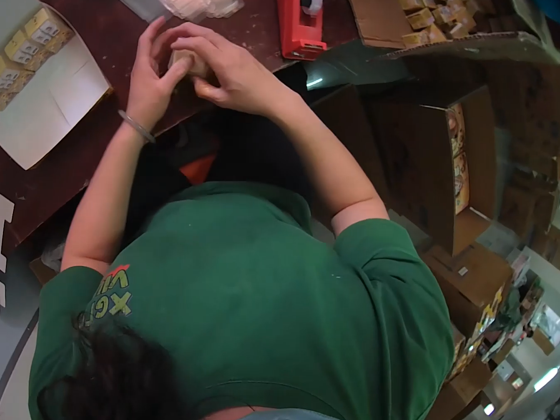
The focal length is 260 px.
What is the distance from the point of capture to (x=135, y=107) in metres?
0.26

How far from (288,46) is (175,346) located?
0.42 metres

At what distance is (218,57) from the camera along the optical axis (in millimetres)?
244

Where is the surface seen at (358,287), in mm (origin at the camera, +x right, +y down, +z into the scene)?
(73, 69, 218)

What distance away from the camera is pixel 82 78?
0.907 ft

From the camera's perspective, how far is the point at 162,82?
9.95 inches

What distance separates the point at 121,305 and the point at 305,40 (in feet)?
1.33

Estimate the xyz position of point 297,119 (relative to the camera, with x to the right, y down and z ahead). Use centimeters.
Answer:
(2.5, -11.2, 30.8)

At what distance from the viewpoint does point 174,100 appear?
36.9 centimetres

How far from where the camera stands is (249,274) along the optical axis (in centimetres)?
22.4

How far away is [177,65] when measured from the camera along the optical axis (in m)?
0.25

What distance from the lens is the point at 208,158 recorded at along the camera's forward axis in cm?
54.6

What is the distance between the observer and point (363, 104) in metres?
0.67

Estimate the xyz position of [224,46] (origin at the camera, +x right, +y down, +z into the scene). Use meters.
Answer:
(-0.056, -0.191, 0.250)

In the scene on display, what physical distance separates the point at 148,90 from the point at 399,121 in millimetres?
660
